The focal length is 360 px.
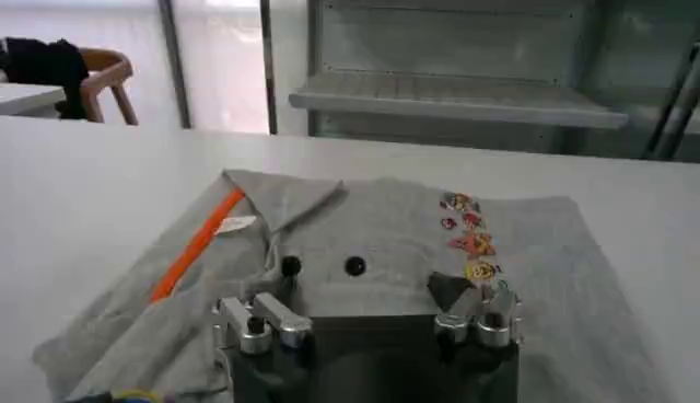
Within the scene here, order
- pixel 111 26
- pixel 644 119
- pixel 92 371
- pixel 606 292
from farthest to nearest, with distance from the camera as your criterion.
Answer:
pixel 111 26 > pixel 644 119 > pixel 606 292 > pixel 92 371

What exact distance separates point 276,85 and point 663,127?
0.94m

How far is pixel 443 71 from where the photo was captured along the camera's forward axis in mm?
1304

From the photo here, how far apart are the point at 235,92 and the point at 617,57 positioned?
146.8 centimetres

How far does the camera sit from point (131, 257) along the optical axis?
0.26 metres

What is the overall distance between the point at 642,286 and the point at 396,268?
175 mm

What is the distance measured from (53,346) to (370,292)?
0.559 feet

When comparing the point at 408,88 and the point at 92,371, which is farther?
the point at 408,88

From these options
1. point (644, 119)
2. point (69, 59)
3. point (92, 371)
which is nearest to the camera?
point (92, 371)

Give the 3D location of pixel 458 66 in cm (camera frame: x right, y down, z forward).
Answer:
(37.4, -50.7, 128.9)

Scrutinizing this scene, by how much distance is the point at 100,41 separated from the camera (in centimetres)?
167.4

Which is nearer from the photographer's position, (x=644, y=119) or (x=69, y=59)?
(x=644, y=119)

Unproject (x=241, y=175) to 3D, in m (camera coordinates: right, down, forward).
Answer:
(-0.096, -0.028, 0.307)

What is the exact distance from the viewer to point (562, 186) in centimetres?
39.2

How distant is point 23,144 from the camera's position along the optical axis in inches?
17.61

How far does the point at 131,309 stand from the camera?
0.20 metres

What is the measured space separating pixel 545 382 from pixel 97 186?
1.332 feet

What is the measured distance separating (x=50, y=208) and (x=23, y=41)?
168.1cm

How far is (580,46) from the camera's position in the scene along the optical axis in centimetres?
119.7

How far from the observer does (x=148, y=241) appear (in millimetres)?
278

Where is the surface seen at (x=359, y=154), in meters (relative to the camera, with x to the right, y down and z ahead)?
(0.006, -0.067, 0.455)

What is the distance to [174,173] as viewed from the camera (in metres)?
0.39

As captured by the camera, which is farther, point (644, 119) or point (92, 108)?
point (92, 108)
